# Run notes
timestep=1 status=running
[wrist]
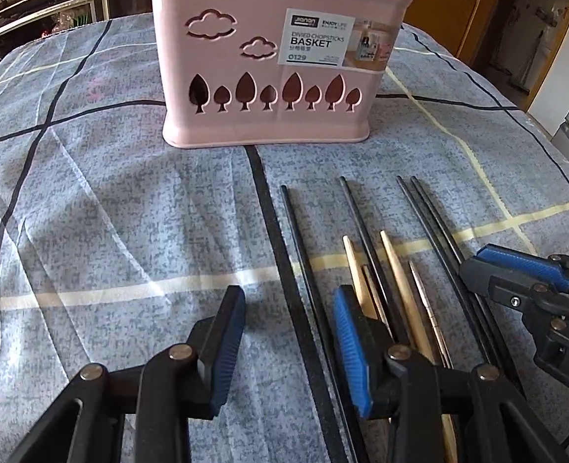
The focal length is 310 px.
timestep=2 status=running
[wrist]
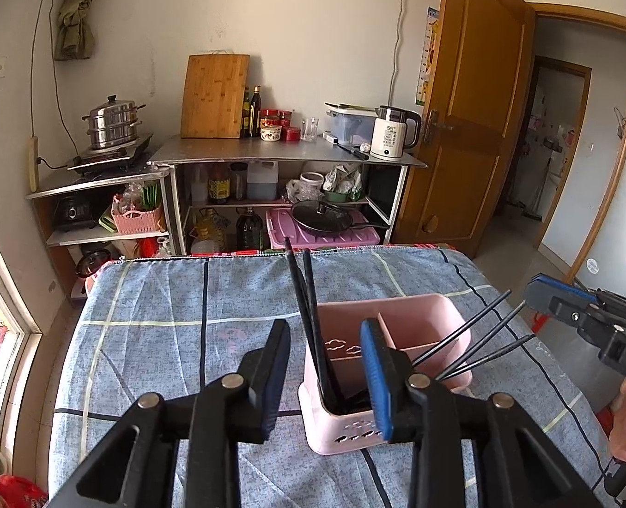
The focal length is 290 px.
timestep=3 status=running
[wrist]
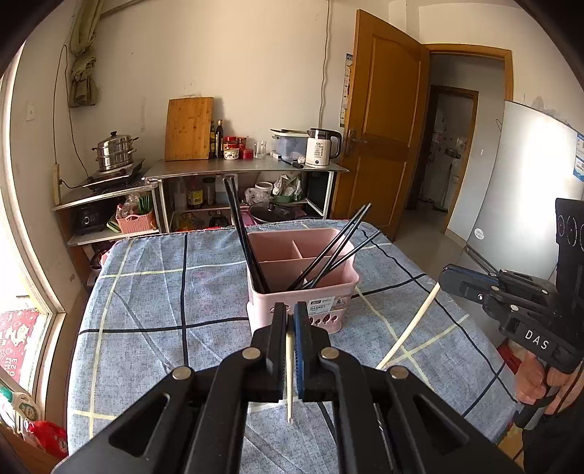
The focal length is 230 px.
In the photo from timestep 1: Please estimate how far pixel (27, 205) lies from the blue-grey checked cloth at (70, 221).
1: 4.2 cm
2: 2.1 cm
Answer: 1
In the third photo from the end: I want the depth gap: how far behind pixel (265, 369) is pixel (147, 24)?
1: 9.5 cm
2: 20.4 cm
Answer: 2
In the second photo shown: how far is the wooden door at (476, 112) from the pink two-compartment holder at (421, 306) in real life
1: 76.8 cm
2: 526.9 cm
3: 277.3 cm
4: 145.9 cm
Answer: 4
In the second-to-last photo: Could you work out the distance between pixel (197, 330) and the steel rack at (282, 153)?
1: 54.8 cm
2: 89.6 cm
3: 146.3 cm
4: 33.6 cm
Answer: 2
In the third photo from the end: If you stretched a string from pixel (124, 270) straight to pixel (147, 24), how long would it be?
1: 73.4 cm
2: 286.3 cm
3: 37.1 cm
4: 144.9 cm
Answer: 3
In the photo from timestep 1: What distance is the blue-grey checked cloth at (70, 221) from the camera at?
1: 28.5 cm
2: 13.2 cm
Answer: 2
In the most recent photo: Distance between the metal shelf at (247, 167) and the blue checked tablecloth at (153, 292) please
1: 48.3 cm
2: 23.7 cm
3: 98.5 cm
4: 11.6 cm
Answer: 3
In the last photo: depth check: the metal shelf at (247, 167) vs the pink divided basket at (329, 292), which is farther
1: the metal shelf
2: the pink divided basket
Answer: 1
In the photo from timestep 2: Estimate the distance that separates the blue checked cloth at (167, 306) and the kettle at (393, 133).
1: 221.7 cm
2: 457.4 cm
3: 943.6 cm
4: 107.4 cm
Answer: 4
